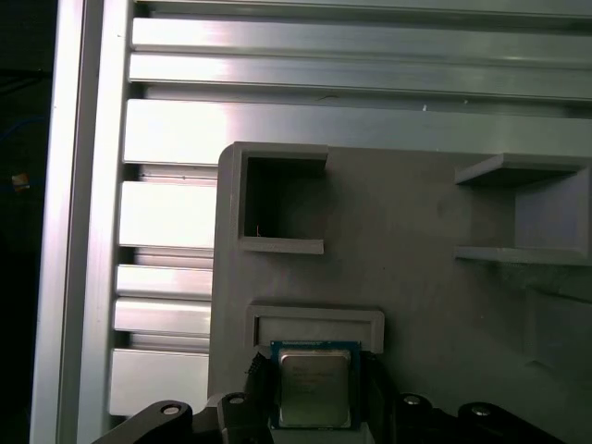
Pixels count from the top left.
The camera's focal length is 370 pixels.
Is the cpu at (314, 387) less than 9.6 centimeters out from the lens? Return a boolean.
false

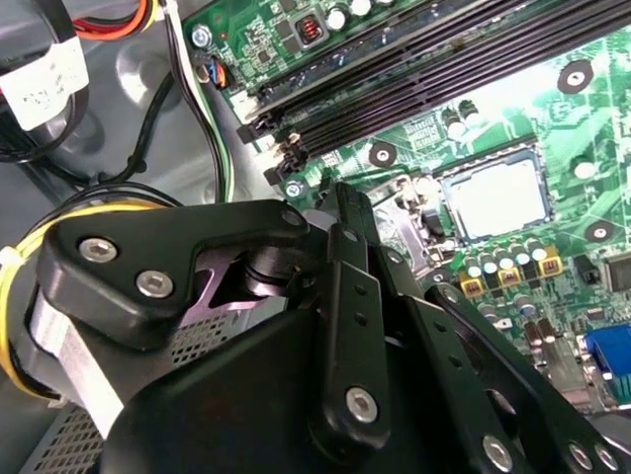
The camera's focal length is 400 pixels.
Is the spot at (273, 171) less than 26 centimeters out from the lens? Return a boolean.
true

